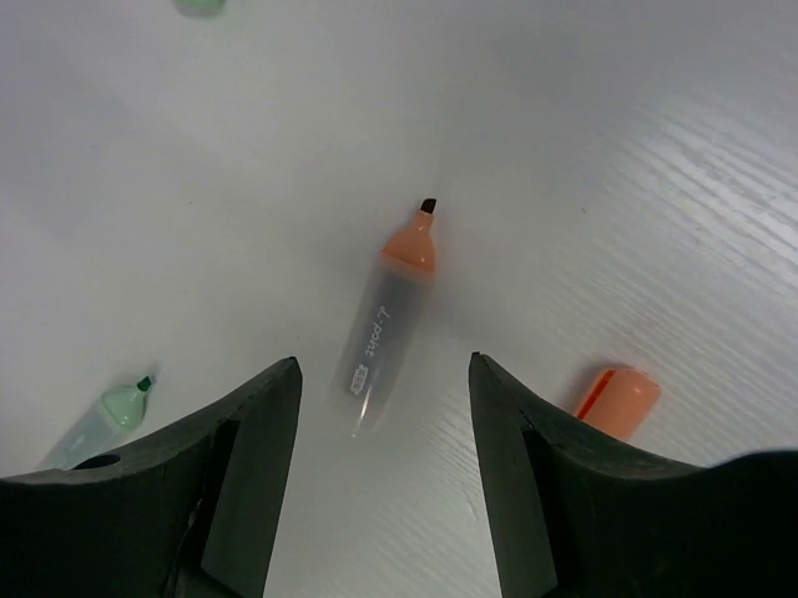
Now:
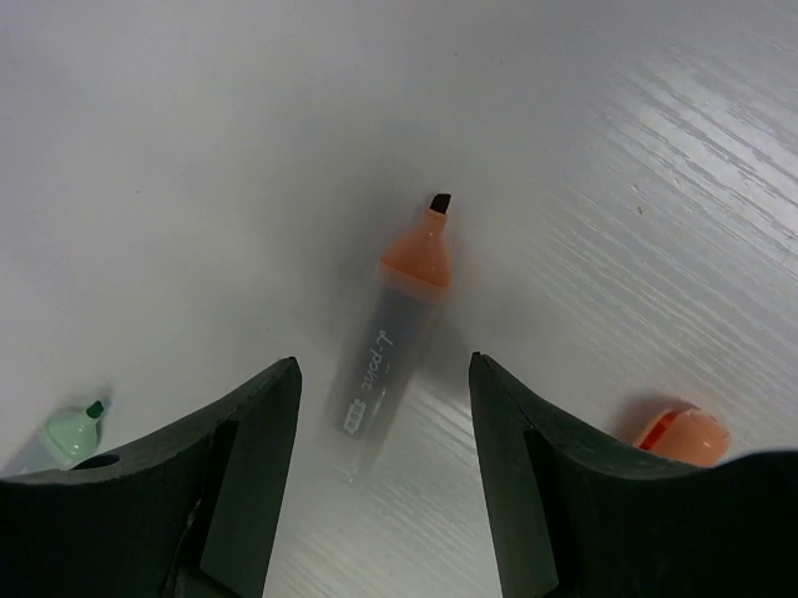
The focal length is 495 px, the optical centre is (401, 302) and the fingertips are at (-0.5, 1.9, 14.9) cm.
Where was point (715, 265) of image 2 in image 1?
[644, 253]
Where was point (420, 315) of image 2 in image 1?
[414, 294]
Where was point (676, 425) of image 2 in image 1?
[615, 379]
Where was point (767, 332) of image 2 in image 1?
[687, 305]
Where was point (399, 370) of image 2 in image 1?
[396, 339]
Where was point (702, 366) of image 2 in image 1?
[639, 335]
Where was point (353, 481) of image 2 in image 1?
[357, 436]
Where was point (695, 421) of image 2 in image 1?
[629, 375]
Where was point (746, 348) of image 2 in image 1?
[672, 319]
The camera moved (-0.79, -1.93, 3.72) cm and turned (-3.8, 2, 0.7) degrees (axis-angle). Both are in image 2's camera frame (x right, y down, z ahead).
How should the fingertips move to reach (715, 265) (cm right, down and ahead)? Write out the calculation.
Same point in image 1: (644, 253)
Lens distortion: small
Without the rotation = (644, 253) rotated by (3.8, -2, -0.7) degrees = (624, 218)
Parallax in x = 624 - 715 = -91 px
Pixels from centre = 624 - 401 = 223 px
Depth = (focal length * move right - pixels from centre * move ahead) / parallax = (495 * (-0.79) - 223 * 3.72) / (-91) = (-391.05 - 829.56) / (-91) = -1220.61 / (-91) = 13.4 cm
Right of the camera = (x - centre x) * depth / focal length = (715 - 401) * 13.4 / 495 = 8.5 cm
Down from the camera = (y - centre y) * depth / focal length = (265 - 302) * 13.4 / 495 = -1.0 cm
From the fingertips = (right, down, depth) - fingertips = (8.5, -1.0, 13.4) - (-0.5, 1.9, 14.9) = (9.0, -2.9, -1.5) cm
Between the fingers? no
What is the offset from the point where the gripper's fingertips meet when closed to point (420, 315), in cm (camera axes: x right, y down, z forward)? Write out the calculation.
Same point in image 1: (414, 294)
Lens distortion: small
Without the rotation = (414, 294) rotated by (3.8, -2, -0.7) degrees = (396, 261)
Parallax in y = 261 - 315 = -54 px
Pixels from centre = 261 - 302 = -41 px
Depth = (focal length * move down - pixels from centre * move ahead) / parallax = (495 * (-1.93) - (-41) * 3.72) / (-54) = (-955.35 - (-152.52)) / (-54) = -802.83 / (-54) = 14.9 cm
Right of the camera = (x - centre x) * depth / focal length = (420 - 401) * 14.9 / 495 = 0.6 cm
Down from the camera = (y - centre y) * depth / focal length = (315 - 302) * 14.9 / 495 = 0.4 cm
From the fingertips = (right, down, depth) - fingertips = (0.6, 0.4, 14.9) - (-0.5, 1.9, 14.9) = (1.1, -1.5, 0.0) cm
Between the fingers? maybe
